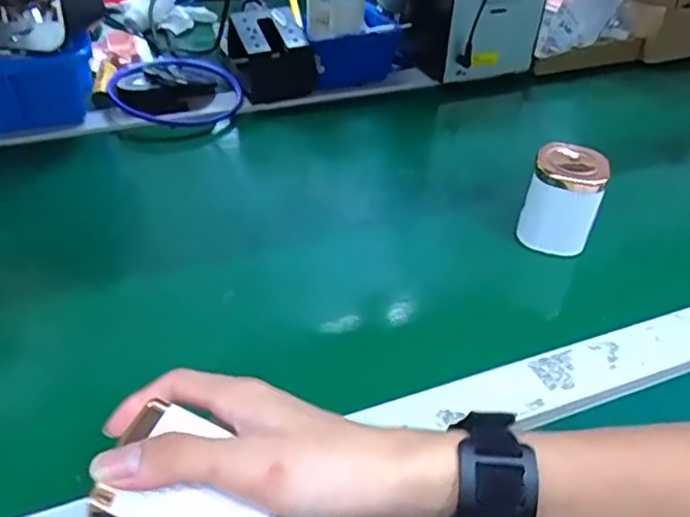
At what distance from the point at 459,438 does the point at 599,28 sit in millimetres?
695

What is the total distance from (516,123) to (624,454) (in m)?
0.56

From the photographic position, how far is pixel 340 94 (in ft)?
2.28

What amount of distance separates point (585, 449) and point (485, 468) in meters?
0.05

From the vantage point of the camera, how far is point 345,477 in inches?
10.09

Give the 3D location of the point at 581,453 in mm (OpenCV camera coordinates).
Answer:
(107, 88, 279)

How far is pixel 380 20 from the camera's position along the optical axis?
72.6 cm

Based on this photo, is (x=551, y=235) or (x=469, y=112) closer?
(x=551, y=235)

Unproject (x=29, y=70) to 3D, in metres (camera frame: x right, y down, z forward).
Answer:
(-0.289, -0.172, 0.566)

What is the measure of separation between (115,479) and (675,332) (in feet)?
1.23

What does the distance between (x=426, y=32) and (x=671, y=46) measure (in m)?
0.32

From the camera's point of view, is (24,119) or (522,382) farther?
(24,119)

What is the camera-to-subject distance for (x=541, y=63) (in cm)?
75.1

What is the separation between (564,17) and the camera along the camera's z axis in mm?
772

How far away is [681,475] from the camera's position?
0.28 m

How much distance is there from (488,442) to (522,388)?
127 millimetres

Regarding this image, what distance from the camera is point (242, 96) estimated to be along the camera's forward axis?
0.68 m

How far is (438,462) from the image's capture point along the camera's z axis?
26.7 cm

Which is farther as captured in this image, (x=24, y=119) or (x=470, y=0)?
(x=470, y=0)

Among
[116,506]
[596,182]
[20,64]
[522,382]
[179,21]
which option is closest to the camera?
[116,506]

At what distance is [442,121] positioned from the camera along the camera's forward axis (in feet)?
2.44

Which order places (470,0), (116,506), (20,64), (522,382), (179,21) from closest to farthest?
(116,506), (522,382), (20,64), (470,0), (179,21)

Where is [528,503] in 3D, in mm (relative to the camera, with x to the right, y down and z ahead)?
(78, 105, 265)
